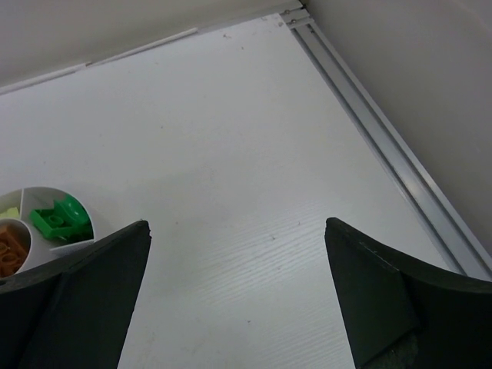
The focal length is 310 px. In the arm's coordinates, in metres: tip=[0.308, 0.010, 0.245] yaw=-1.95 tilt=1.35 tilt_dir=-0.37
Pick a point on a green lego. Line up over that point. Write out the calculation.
Green lego: at (67, 222)
Where the gripper would land: (254, 293)
Gap right in the image ≈ -0.177 m
Gap up in the image ≈ 0.054 m
Image right, in the arm's axes = (cos(yaw), sin(yaw)) = (cos(-1.95), sin(-1.95)) = (-0.370, -0.929)
Image up, in the arm's axes = (-sin(yaw), cos(yaw)) = (0.929, -0.370)
Move = gap right × image right + gap up × image up = -0.177 × (-0.370, -0.929) + 0.054 × (0.929, -0.370) = (0.116, 0.144) m
New position = tip + move = (0.308, 0.010) + (0.116, 0.144) = (0.424, 0.154) m
Distance to move = √(0.116² + 0.144²) = 0.185 m
Lined up before moving (within 0.02 m)? 0.185 ≥ 0.02, so no
